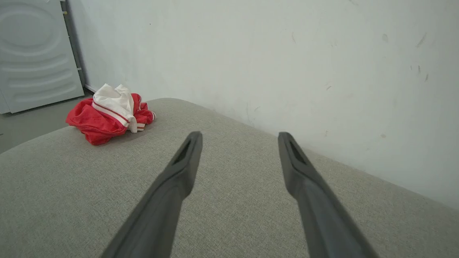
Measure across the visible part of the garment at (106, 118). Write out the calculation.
Real size ≈ 13.9 cm
Endpoints: (85, 136), (137, 94)
Size in the image = sqrt((137 - 85)^2 + (136 - 94)^2) = 67 px
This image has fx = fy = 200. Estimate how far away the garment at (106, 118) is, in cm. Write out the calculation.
Depth = focal length * real size / size in the image = 200 * 13.9 / 67 = 41.5 cm
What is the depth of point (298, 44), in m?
0.52
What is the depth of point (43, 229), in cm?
24.7
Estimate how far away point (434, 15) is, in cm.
35.1
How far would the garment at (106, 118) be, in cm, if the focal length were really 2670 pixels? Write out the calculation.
Depth = focal length * real size / size in the image = 2670 * 13.9 / 67 = 553.9 cm
